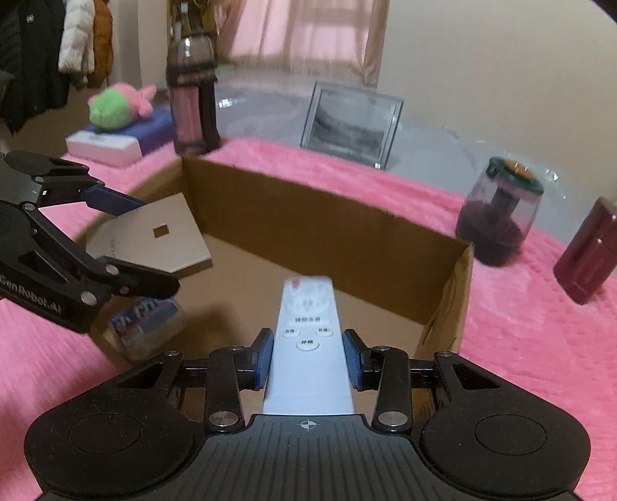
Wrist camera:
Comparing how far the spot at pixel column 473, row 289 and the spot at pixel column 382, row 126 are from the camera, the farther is the spot at pixel column 382, row 126.
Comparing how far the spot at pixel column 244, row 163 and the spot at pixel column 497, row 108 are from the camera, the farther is the spot at pixel column 497, row 108.
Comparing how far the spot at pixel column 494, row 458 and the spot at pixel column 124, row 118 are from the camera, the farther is the spot at pixel column 124, row 118.
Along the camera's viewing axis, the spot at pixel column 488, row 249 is 39.3 cm out.
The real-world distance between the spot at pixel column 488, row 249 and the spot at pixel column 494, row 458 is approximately 43.8 cm.
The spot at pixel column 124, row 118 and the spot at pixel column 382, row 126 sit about 67.0 cm from each other.
